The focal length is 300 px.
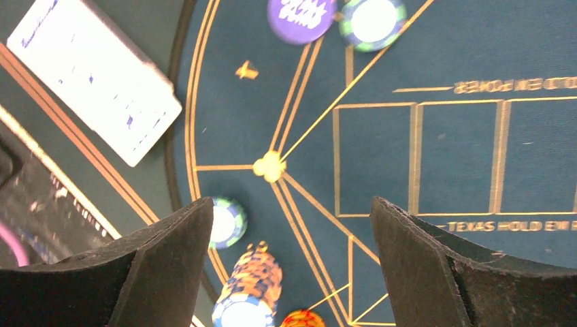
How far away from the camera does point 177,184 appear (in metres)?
0.25

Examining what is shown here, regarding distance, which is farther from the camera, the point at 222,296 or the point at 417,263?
the point at 222,296

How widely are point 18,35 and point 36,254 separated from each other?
195 millimetres

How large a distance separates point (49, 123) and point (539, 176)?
40.6cm

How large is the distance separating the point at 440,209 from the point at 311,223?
10.5cm

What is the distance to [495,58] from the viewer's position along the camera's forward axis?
0.692 feet

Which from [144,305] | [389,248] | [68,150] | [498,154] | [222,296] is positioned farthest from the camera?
[68,150]

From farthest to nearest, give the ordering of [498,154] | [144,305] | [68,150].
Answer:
[68,150], [498,154], [144,305]

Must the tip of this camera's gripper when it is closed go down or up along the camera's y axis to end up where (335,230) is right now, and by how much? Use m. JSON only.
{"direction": "down", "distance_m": 0.027}

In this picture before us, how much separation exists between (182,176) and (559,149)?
0.974 ft

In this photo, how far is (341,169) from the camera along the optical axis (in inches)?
9.33

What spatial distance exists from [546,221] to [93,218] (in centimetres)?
38.6

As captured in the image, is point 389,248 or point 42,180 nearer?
point 389,248

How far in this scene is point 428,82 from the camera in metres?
0.22

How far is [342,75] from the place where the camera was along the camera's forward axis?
0.731 feet

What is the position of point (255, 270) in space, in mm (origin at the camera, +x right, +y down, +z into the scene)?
(-30, 78, 226)

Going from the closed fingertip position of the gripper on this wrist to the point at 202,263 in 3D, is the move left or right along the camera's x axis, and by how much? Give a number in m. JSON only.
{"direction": "left", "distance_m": 0.039}

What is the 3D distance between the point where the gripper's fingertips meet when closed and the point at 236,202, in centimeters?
10.2

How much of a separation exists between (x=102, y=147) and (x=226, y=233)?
13.7cm

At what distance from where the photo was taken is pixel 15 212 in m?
0.27

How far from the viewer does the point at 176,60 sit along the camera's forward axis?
23.2cm

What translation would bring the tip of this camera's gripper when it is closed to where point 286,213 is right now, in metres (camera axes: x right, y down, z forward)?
(-0.004, 0.012, 0.100)

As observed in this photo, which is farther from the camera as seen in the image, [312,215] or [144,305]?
[312,215]

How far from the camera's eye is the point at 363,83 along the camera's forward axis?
222mm

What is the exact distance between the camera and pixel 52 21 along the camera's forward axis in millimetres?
218

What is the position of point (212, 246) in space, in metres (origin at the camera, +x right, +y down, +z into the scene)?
(-0.064, 0.062, 0.231)

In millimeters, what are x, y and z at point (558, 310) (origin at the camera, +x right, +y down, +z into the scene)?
(44, 24, 49)
